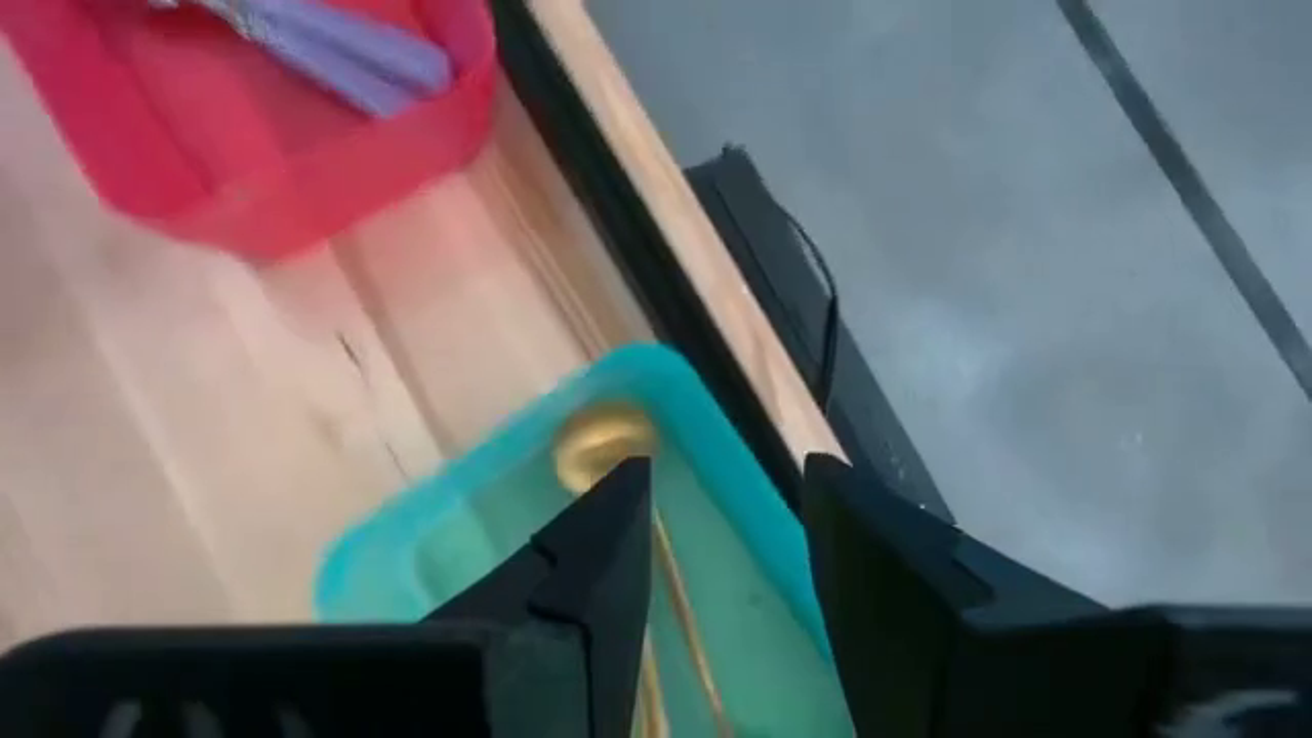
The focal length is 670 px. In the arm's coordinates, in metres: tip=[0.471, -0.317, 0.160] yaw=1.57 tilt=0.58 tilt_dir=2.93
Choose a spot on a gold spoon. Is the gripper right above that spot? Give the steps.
Gold spoon: at (603, 443)
Spot straight below the gripper: (642, 500)
Gap right in the image ≈ -0.017 m
Gap up in the image ≈ 0.019 m
Image right, in the arm's axes = (cos(yaw), sin(yaw)) = (cos(1.57), sin(1.57)) = (0.001, 1.000)
Image up, in the arm's axes = (-sin(yaw), cos(yaw)) = (-1.000, 0.001)
Move = gap right × image right + gap up × image up = -0.017 × (0.001, 1.000) + 0.019 × (-1.000, 0.001) = (-0.019, -0.017) m
New position = tip + move = (0.471, -0.317) + (-0.019, -0.017) = (0.452, -0.334) m
Distance to move = √((-0.019)² + (-0.017)²) = 0.025 m
Lined up (within 0.02 m)? 0.025 ≥ 0.02, so no
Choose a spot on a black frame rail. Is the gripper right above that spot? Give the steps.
Black frame rail: at (618, 226)
Spot straight below the gripper: (642, 500)
Gap right in the image ≈ -0.013 m
Gap up in the image ≈ 0.110 m
Image right, in the arm's axes = (cos(yaw), sin(yaw)) = (cos(1.57), sin(1.57)) = (0.001, 1.000)
Image up, in the arm's axes = (-sin(yaw), cos(yaw)) = (-1.000, 0.001)
Move = gap right × image right + gap up × image up = -0.013 × (0.001, 1.000) + 0.110 × (-1.000, 0.001) = (-0.110, -0.013) m
New position = tip + move = (0.471, -0.317) + (-0.110, -0.013) = (0.361, -0.330) m
Distance to move = √((-0.110)² + (-0.013)²) = 0.111 m
Lined up (within 0.02 m)? 0.111 ≥ 0.02, so no
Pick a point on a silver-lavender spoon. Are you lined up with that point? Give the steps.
Silver-lavender spoon: at (308, 42)
Spot straight below the gripper: (642, 500)
Gap right in the image ≈ -0.137 m
Gap up in the image ≈ 0.175 m
Image right, in the arm's axes = (cos(yaw), sin(yaw)) = (cos(1.57), sin(1.57)) = (0.001, 1.000)
Image up, in the arm's axes = (-sin(yaw), cos(yaw)) = (-1.000, 0.001)
Move = gap right × image right + gap up × image up = -0.137 × (0.001, 1.000) + 0.175 × (-1.000, 0.001) = (-0.175, -0.137) m
New position = tip + move = (0.471, -0.317) + (-0.175, -0.137) = (0.296, -0.454) m
Distance to move = √((-0.175)² + (-0.137)²) = 0.222 m
Lined up (within 0.02 m)? 0.222 ≥ 0.02, so no
